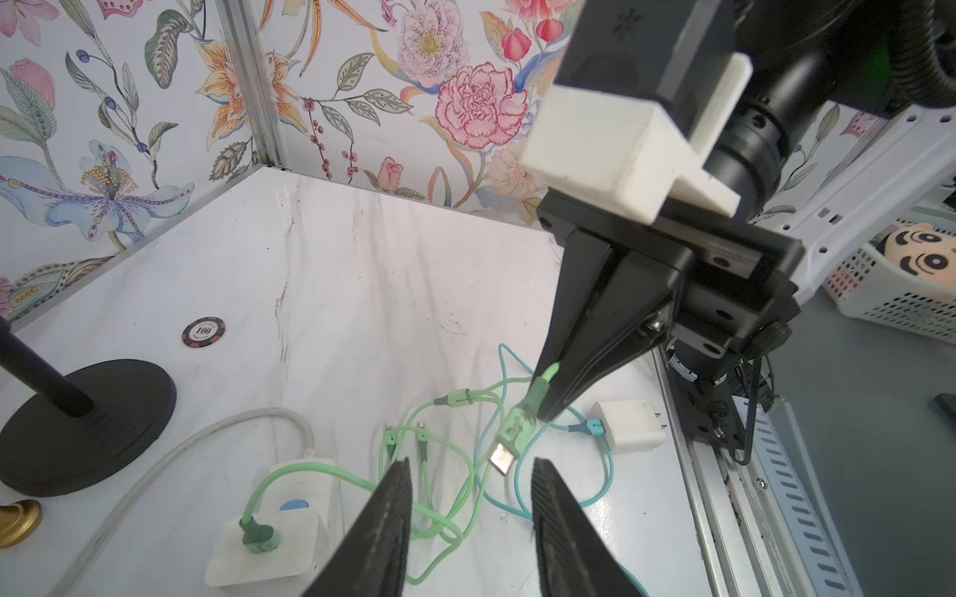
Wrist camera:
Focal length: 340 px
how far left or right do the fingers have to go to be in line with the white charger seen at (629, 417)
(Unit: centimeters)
My estimate is 16.3cm to the right.
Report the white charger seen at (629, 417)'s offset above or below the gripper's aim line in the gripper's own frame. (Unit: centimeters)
It's 18.2cm down.
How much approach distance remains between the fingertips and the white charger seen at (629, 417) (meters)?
Estimated 0.195m.
